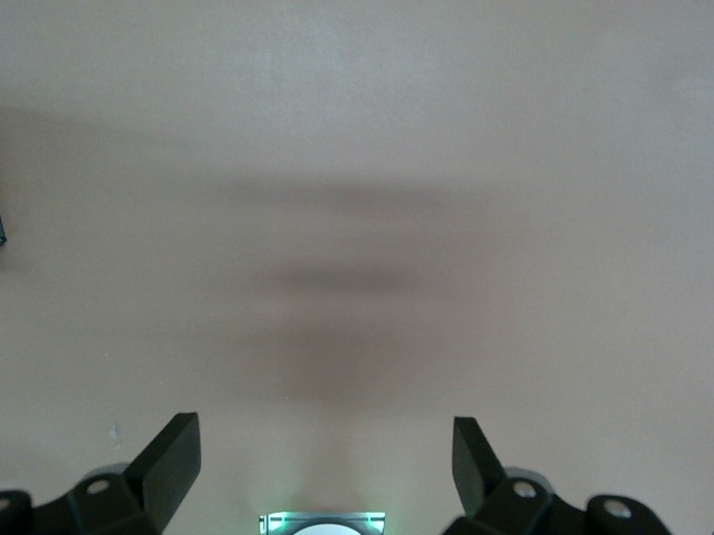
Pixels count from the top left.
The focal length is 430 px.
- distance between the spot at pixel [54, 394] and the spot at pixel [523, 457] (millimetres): 674
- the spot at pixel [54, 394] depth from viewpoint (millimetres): 572
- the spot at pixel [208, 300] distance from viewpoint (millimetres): 540
